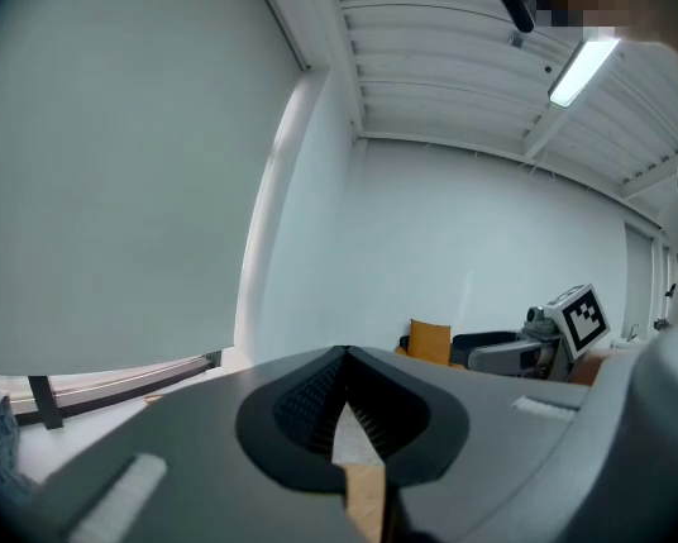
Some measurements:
> Give me the range from the camera to pixel (x=368, y=186). (Unit: m)
1.92
> Give me the range from the camera to pixel (x=376, y=113). (Unit: m)
1.68
> Give me the range from the camera to pixel (x=325, y=89). (Unit: m)
1.01
> Give me the range from the camera to pixel (x=473, y=198). (Unit: m)
1.66
> Give me the range from the camera to pixel (x=399, y=227). (Unit: m)
1.83
